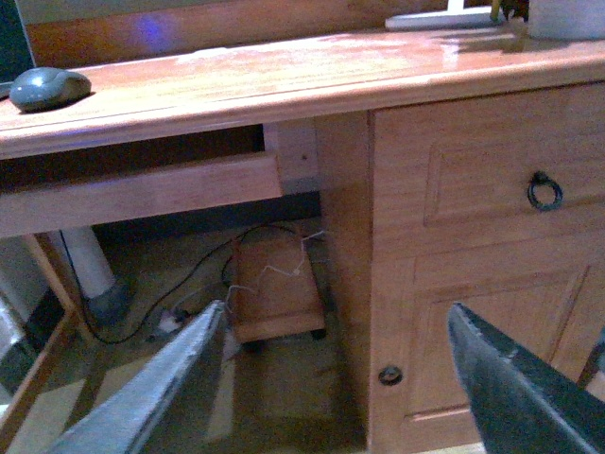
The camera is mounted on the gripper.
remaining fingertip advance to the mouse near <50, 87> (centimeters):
33.8
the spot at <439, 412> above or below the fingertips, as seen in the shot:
below
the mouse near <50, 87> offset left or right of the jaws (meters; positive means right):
-0.274
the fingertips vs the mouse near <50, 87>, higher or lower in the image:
lower
